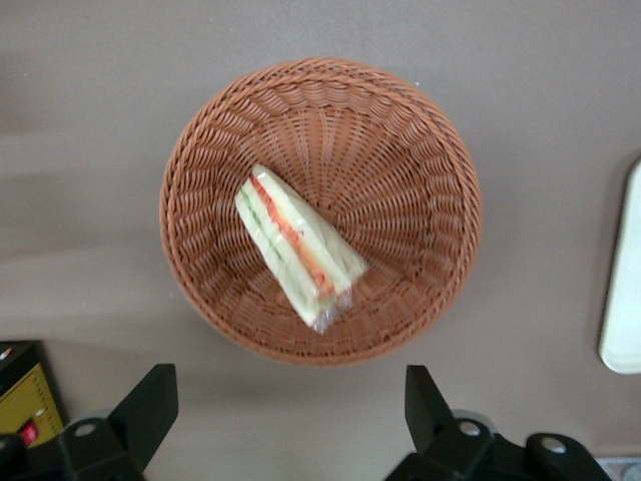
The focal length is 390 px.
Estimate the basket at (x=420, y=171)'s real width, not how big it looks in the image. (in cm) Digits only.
28.8

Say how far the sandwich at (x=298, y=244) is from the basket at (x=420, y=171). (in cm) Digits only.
14.7

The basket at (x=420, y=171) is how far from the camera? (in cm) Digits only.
37.7

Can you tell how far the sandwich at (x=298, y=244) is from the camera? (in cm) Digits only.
31.7

